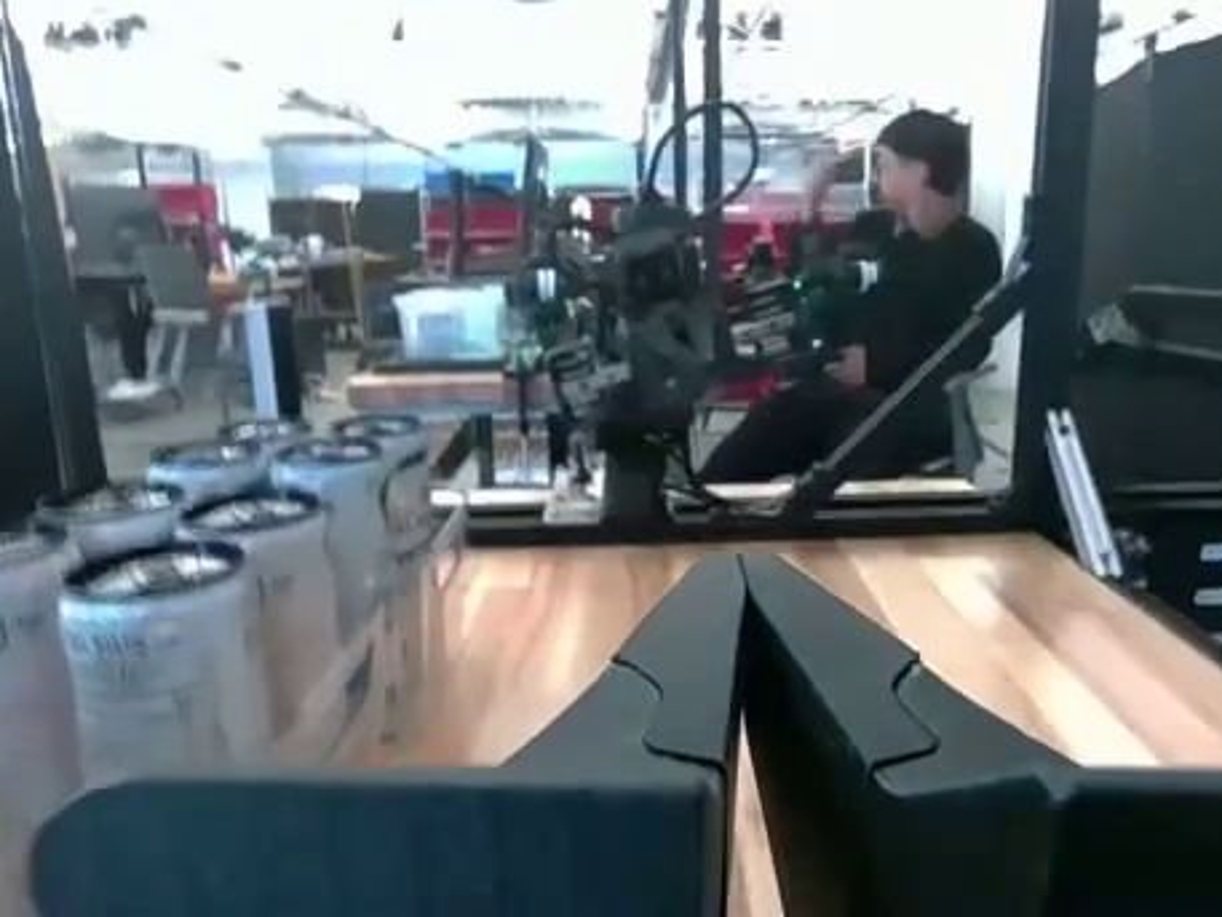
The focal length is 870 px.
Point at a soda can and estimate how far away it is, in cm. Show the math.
Position in the image: (215, 466)
Edges: (148, 474), (266, 474)
Span in the image = 266 - 148 = 118 px
Physical span ~ 5.3 cm
Depth = focal length * physical span / span in the image = 870 * 5.3 / 118 = 39.1 cm
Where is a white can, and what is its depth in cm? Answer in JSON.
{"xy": [161, 605], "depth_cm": 26.4}
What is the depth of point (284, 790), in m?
0.035
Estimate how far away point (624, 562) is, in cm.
73.0
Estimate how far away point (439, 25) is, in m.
3.662
